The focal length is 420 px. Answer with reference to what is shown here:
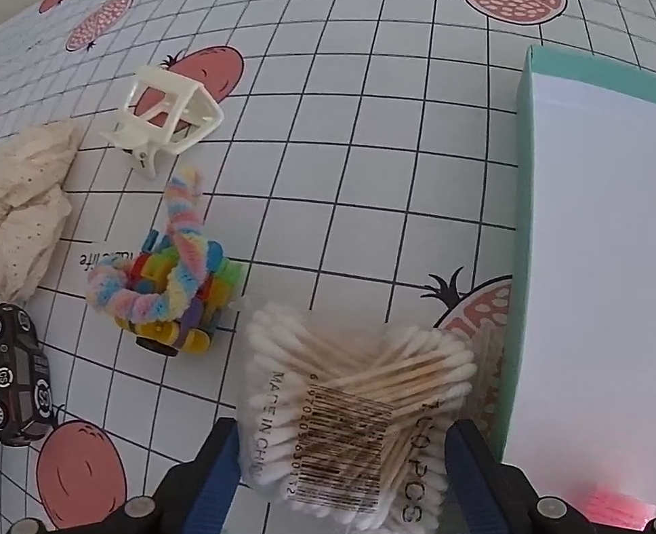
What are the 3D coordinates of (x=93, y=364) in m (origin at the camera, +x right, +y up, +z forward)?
(-0.113, -0.044, 0.173)

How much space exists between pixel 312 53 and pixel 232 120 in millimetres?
55

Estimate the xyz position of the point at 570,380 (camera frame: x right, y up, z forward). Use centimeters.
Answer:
(8.4, -3.8, 12.3)

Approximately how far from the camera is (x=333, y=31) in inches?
7.98

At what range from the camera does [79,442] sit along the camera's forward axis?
161mm

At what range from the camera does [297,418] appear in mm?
108

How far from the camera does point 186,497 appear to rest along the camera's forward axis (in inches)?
2.89

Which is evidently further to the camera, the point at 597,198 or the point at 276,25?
the point at 276,25

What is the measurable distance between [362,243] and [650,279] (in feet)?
0.381

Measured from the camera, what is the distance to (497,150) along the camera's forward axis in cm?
15.7

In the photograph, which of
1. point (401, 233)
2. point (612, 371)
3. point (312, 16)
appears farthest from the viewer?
point (312, 16)

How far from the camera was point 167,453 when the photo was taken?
151 mm

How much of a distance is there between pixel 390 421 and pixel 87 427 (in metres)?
0.147

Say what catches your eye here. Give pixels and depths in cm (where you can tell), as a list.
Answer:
- box (520, 244)
- cotton swabs (357, 415): 10.8 cm

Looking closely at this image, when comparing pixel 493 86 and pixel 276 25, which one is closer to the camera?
pixel 493 86

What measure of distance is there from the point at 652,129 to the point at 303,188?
166 mm

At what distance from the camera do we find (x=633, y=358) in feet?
0.389

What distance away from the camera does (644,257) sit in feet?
0.421
